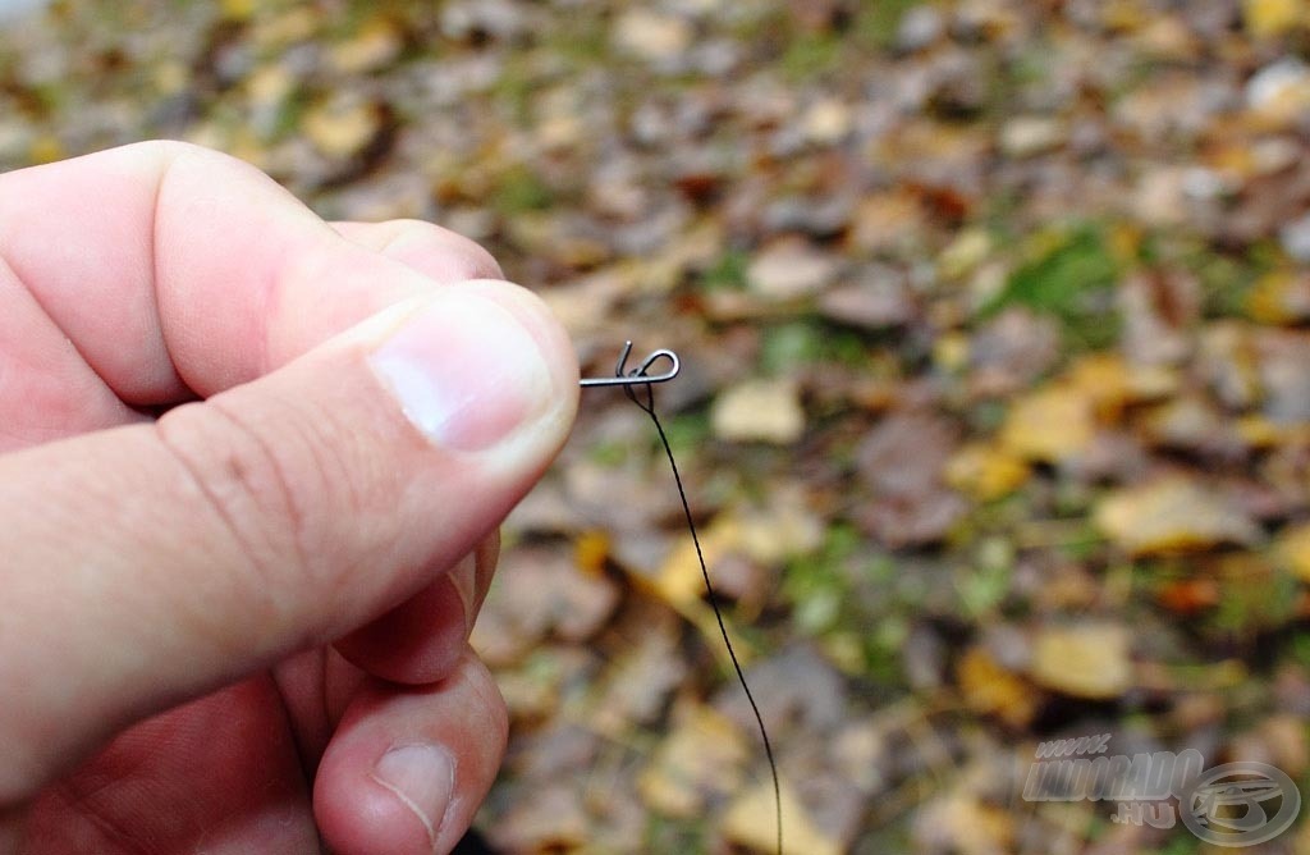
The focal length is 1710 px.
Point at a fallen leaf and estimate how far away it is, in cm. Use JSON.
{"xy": [1172, 519], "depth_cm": 79.9}
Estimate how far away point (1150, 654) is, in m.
0.76
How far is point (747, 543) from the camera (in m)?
0.83
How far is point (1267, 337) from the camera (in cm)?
86.5
